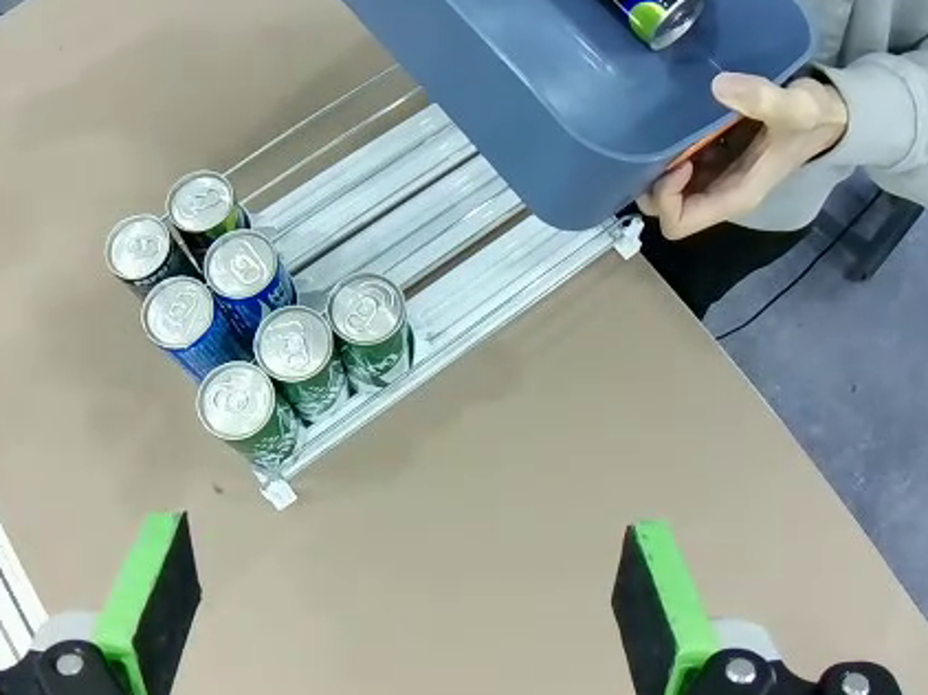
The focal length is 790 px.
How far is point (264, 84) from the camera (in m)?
0.756
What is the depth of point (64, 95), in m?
0.771
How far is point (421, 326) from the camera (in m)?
0.653
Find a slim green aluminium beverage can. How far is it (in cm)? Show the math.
Position in the image: (366, 302)
Edges: (341, 341), (408, 319)
Span in pixels = √((408 − 341)² + (341 − 319)²) = 71 px
Physical span ≈ 4.6 cm
Distance = focal length × physical span ÷ span in pixels = 790 × 4.6 ÷ 71 = 51.2 cm
